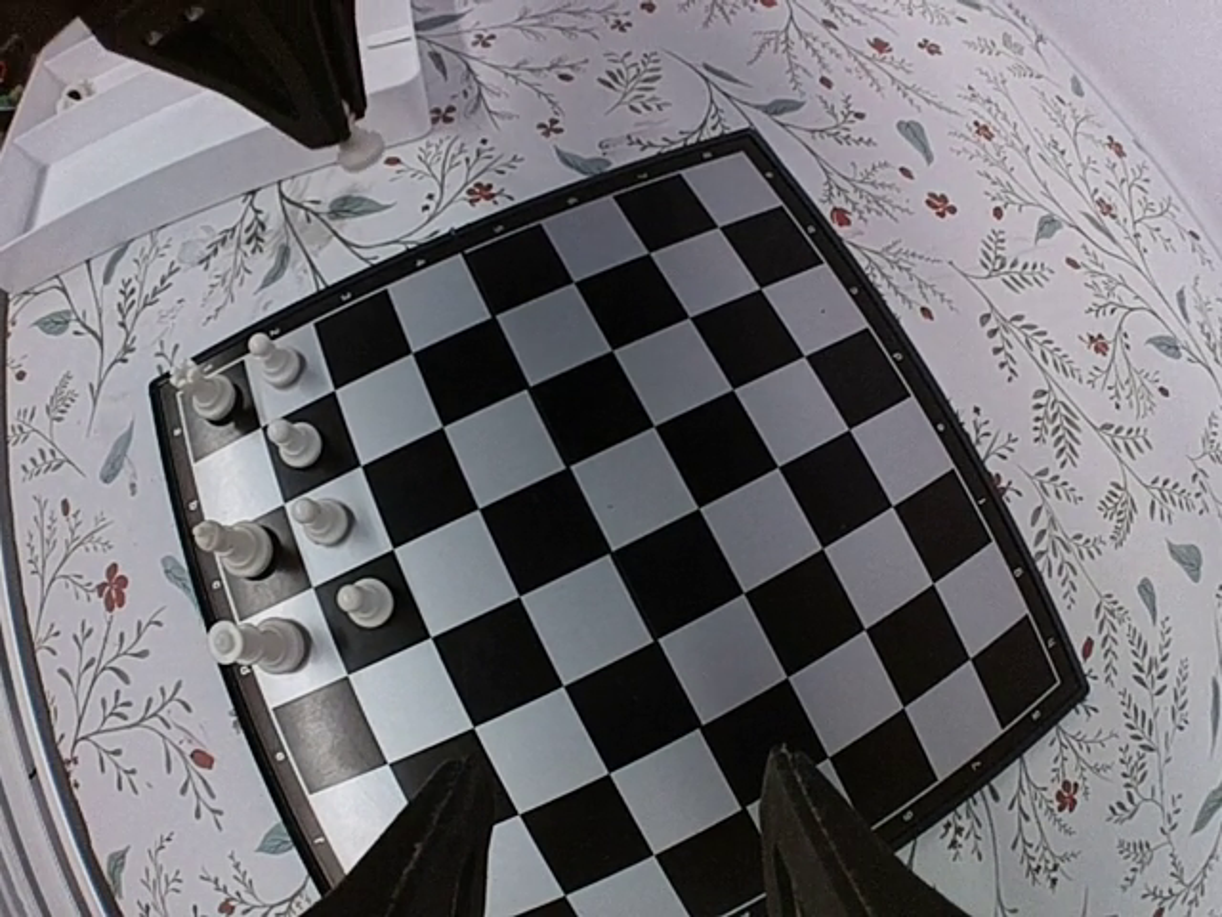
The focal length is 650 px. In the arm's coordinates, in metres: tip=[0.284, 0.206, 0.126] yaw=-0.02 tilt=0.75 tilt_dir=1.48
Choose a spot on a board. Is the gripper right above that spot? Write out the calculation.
Board: at (684, 526)
Where the gripper would land: (604, 722)
Gap right in the image ≈ 0.028 m
Gap up in the image ≈ 0.063 m
Image right, in the arm's axes = (cos(yaw), sin(yaw)) = (cos(-0.02), sin(-0.02)) = (1.000, -0.020)
Image up, in the arm's axes = (-sin(yaw), cos(yaw)) = (0.020, 1.000)
Move = gap right * image right + gap up * image up = 0.028 * (1.000, -0.020) + 0.063 * (0.020, 1.000) = (0.029, 0.062) m
New position = tip + move = (0.284, 0.206) + (0.029, 0.062) = (0.313, 0.268) m
Distance to move = sqrt(0.029^2 + 0.062^2) = 0.068 m
Lined up (within 0.02 m)? 0.068 >= 0.02, so no
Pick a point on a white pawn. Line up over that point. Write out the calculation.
White pawn: at (367, 600)
Where the gripper would land: (604, 722)
Gap right in the image ≈ -0.074 m
Gap up in the image ≈ 0.038 m
Image right, in the arm's axes = (cos(yaw), sin(yaw)) = (cos(-0.02), sin(-0.02)) = (1.000, -0.020)
Image up, in the arm's axes = (-sin(yaw), cos(yaw)) = (0.020, 1.000)
Move = gap right * image right + gap up * image up = -0.074 * (1.000, -0.020) + 0.038 * (0.020, 1.000) = (-0.073, 0.039) m
New position = tip + move = (0.284, 0.206) + (-0.073, 0.039) = (0.211, 0.245) m
Distance to move = sqrt((-0.073)^2 + 0.039^2) = 0.083 m
Lined up before the move (within 0.02 m)? 0.083 >= 0.02, so no
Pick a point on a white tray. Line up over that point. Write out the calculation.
White tray: at (155, 148)
Where the gripper would land: (604, 722)
Gap right in the image ≈ -0.245 m
Gap up in the image ≈ 0.273 m
Image right, in the arm's axes = (cos(yaw), sin(yaw)) = (cos(-0.02), sin(-0.02)) = (1.000, -0.020)
Image up, in the arm's axes = (-sin(yaw), cos(yaw)) = (0.020, 1.000)
Move = gap right * image right + gap up * image up = -0.245 * (1.000, -0.020) + 0.273 * (0.020, 1.000) = (-0.240, 0.278) m
New position = tip + move = (0.284, 0.206) + (-0.240, 0.278) = (0.044, 0.484) m
Distance to move = sqrt((-0.240)^2 + 0.278^2) = 0.367 m
Lined up before the move (within 0.02 m)? 0.367 >= 0.02, so no
